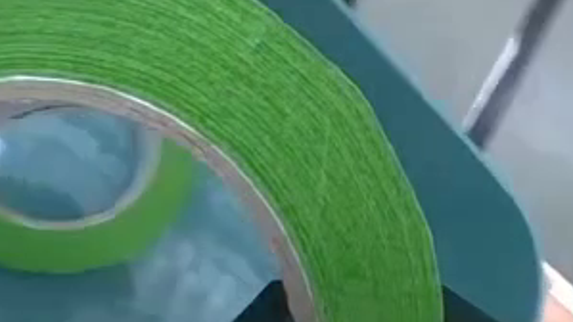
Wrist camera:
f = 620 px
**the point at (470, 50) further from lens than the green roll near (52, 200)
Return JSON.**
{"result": true}

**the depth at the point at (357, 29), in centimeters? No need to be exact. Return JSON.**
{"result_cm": 23}

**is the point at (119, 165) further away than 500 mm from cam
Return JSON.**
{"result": false}

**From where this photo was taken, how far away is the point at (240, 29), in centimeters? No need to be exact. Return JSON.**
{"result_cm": 9}

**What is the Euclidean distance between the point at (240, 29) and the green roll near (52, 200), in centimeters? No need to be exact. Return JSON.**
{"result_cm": 22}

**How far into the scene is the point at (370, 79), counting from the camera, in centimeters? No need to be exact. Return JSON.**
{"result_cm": 24}

